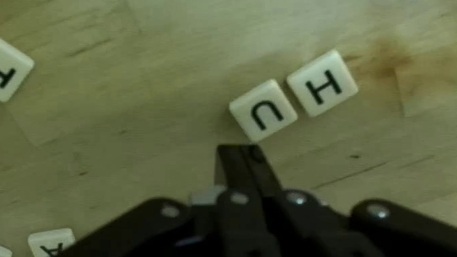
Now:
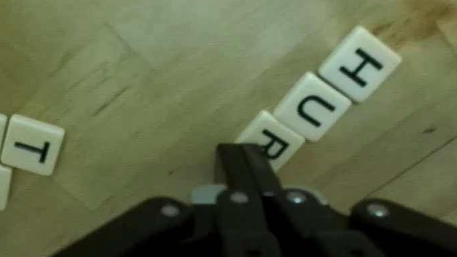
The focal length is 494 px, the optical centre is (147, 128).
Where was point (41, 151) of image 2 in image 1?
[4, 76]
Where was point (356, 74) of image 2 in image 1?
[318, 91]
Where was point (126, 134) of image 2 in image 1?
[93, 84]
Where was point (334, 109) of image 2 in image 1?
[282, 119]
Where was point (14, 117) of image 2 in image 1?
out of view
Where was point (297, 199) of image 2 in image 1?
on the gripper
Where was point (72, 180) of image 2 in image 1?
[24, 113]
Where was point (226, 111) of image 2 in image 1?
[193, 90]
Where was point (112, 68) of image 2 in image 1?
[102, 16]
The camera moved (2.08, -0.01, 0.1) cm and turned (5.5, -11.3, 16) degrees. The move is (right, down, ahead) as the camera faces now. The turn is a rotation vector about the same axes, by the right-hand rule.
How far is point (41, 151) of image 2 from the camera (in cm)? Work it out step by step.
Same point in image 1: (4, 76)
Lens distortion: small
Corrected for the turn = (4, 76) rotated by (-5.5, 11.3, -16) degrees = (102, 151)
Disparity in x = 102 − 41 = 61 px
Pixels from centre = 102 − 147 = -45 px
Depth = (focal length × move right − pixels from centre × move ahead) ÷ disparity = (494 × 2.08 − (-45) × 0.1) ÷ 61 = (1027.52 − (-4.5)) ÷ 61 = 1032.02 ÷ 61 = 16.9 cm
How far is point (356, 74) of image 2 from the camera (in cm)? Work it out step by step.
Same point in image 1: (318, 91)
Lens distortion: small
Corrected for the turn = (318, 91) rotated by (-5.5, 11.3, -16) degrees = (421, 73)
Disparity in x = 421 − 356 = 65 px
Pixels from centre = 421 − 147 = 274 px
Depth = (focal length × move right − pixels from centre × move ahead) ÷ disparity = (494 × 2.08 − 274 × 0.1) ÷ 65 = (1027.52 − 27.4) ÷ 65 = 1000.12 ÷ 65 = 15.4 cm
